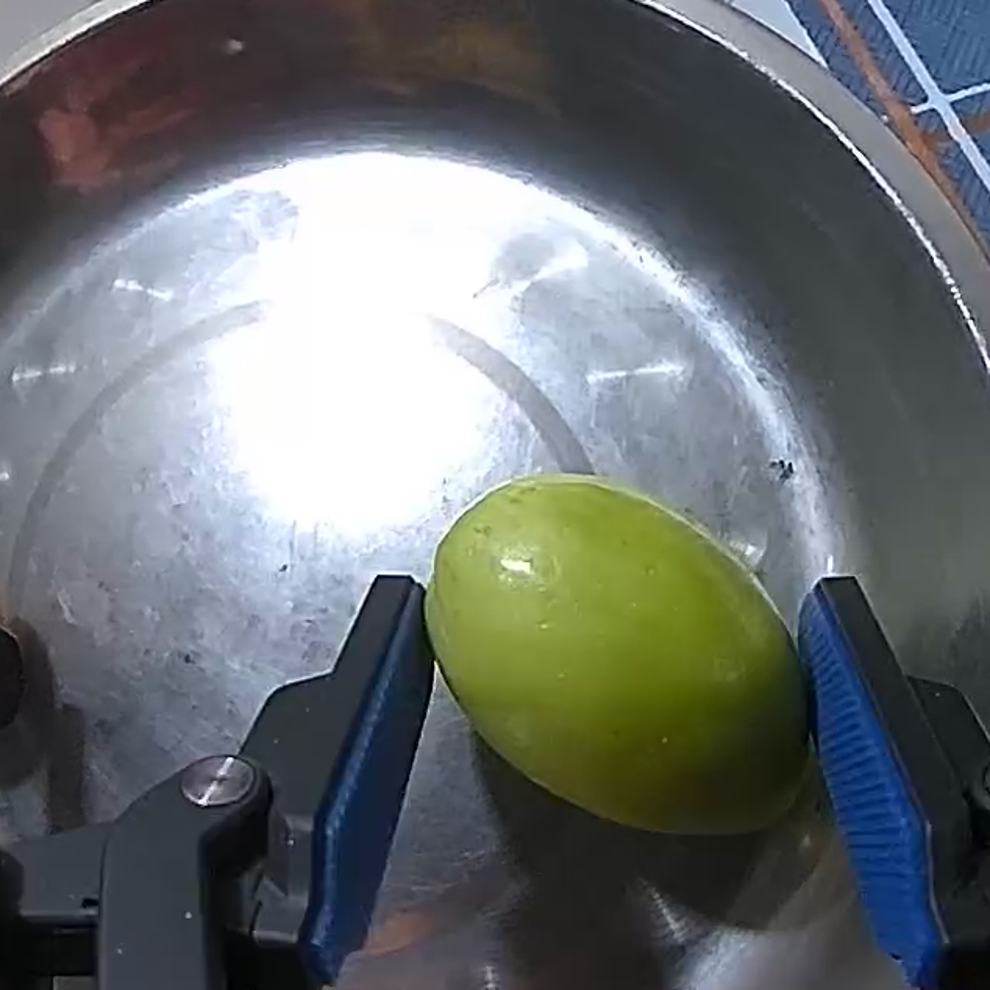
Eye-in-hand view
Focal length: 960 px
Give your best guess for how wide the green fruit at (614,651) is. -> Approximately 4.9 cm.
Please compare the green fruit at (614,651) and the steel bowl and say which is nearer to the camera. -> The green fruit.
